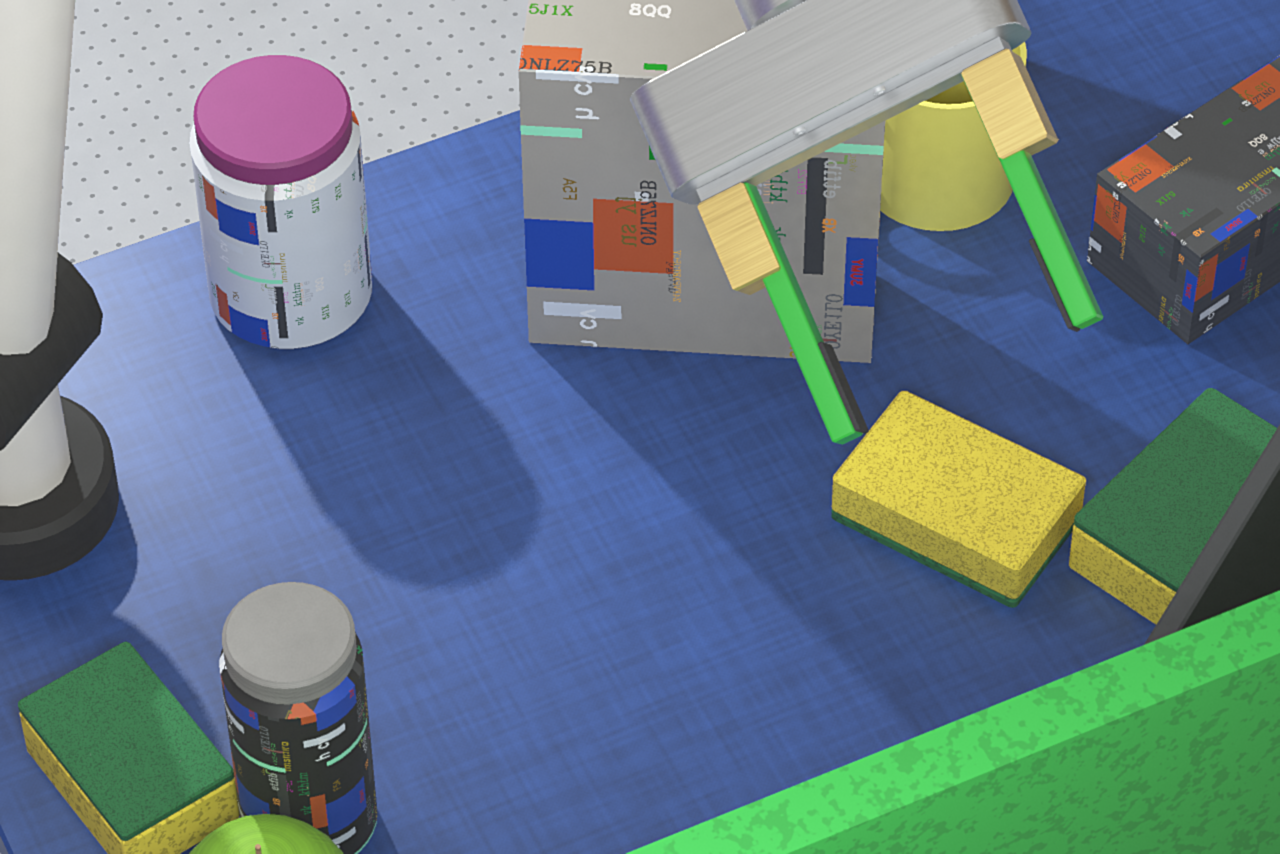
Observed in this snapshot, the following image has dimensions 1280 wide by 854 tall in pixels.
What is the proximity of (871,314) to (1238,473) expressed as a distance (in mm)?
194

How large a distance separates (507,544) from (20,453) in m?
0.232

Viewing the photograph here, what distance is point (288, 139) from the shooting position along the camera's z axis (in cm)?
196.9

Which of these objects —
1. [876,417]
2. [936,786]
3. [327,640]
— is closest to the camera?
[936,786]

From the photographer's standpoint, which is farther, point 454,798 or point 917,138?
point 917,138

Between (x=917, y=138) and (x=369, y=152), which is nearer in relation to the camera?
(x=917, y=138)

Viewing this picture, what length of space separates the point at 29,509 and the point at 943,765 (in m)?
0.819

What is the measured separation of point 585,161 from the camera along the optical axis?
1959 mm

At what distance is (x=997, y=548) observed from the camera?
194.1 centimetres

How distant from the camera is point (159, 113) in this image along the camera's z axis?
311.3 cm

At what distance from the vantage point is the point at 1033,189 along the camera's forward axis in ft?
5.117

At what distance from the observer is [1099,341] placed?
2.063m

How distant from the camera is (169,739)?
1.868 metres

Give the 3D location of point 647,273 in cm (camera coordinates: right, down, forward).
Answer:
(0.4, -7.3, 201.6)

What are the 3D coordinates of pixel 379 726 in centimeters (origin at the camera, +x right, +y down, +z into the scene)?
(-11.8, 13.6, 191.8)

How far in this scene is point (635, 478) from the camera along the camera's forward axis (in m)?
2.009

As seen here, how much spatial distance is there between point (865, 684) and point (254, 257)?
35.6cm
